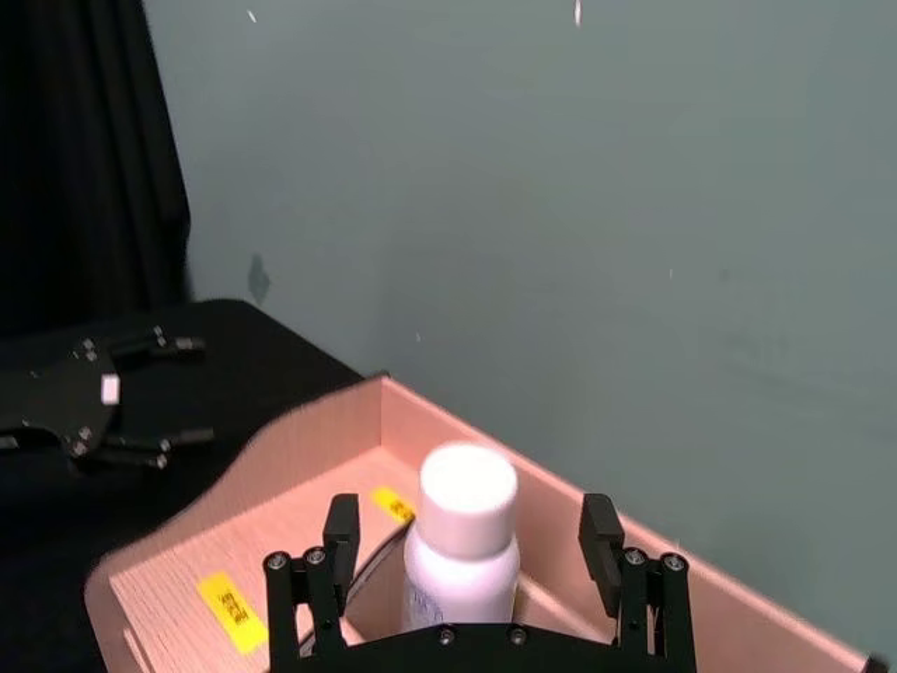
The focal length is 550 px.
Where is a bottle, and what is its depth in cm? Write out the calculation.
Pixel: (463, 554)
Edge pixels: (408, 535), (516, 538)
Size in pixels = sqrt((516 - 408)**2 + (538 - 535)**2) = 108 px
Physical size ~ 3.9 cm
Depth = focal length * physical size / size in pixels = 550 * 3.9 / 108 = 19.9 cm
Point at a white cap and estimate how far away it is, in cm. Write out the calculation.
Pixel: (468, 483)
Edge pixels: (462, 556), (472, 443)
Size in pixels = sqrt((472 - 462)**2 + (556 - 443)**2) = 113 px
Physical size ~ 3.9 cm
Depth = focal length * physical size / size in pixels = 550 * 3.9 / 113 = 19.0 cm
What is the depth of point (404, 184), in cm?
51.8
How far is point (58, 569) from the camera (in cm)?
37.3
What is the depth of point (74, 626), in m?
0.336
